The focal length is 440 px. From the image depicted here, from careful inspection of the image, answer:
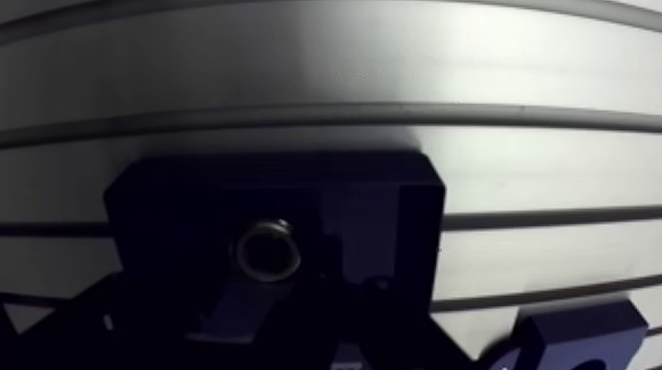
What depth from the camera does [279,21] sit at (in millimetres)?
152

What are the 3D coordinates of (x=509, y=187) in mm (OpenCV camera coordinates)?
(79, 1, 183)

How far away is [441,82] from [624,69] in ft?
0.29

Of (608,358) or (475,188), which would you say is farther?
(608,358)

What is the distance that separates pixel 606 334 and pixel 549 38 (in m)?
0.16

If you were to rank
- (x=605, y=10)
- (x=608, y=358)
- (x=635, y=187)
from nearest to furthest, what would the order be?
(x=605, y=10)
(x=635, y=187)
(x=608, y=358)

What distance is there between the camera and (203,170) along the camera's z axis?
0.16 metres

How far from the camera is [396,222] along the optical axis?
181 mm

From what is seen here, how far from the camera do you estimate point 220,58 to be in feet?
0.52

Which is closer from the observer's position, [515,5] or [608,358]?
[515,5]

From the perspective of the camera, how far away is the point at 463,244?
0.20 metres

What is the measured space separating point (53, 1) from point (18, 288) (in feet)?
0.55

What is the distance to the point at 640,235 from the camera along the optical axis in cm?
19.7

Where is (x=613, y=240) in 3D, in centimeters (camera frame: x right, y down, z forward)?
(15.1, 2.9, 19.7)

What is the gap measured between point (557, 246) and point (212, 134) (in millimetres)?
171

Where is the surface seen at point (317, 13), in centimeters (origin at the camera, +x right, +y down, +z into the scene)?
(-0.5, -6.3, 15.1)

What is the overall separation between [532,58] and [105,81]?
17.4cm

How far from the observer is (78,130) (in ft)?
0.57

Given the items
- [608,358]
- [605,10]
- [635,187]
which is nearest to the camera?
[605,10]

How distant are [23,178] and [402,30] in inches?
7.37

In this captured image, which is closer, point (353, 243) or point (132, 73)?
point (132, 73)

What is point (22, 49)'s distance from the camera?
0.15 m

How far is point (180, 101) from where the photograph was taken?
164mm
